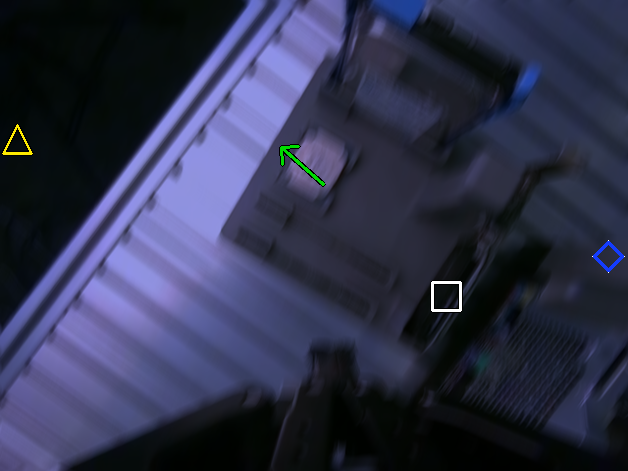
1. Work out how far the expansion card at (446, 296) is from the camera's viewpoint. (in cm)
29.2 centimetres
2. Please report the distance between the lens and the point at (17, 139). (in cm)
118.1 centimetres
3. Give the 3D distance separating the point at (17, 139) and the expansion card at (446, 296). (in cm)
139.4 centimetres
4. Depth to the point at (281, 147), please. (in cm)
36.0 centimetres
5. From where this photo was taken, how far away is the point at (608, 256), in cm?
25.4 centimetres
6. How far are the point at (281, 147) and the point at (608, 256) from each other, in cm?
26.7 centimetres
